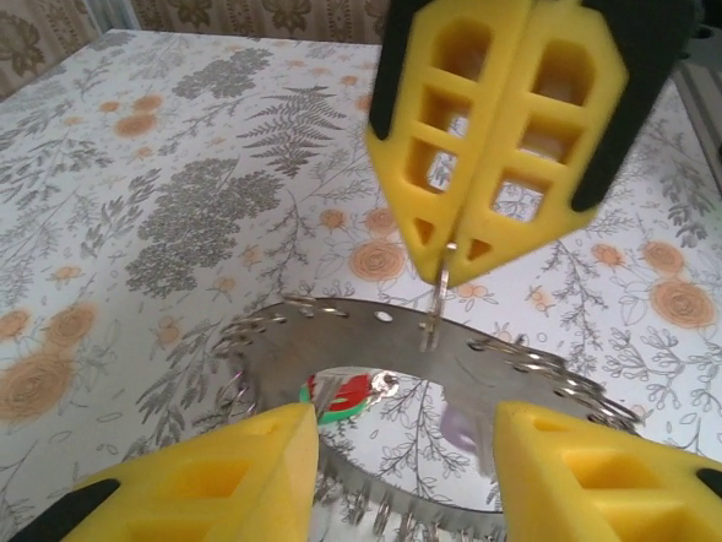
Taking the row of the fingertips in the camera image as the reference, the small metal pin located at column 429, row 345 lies above it.
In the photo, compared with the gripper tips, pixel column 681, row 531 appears lower.
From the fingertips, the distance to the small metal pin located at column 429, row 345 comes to 1.1 inches.
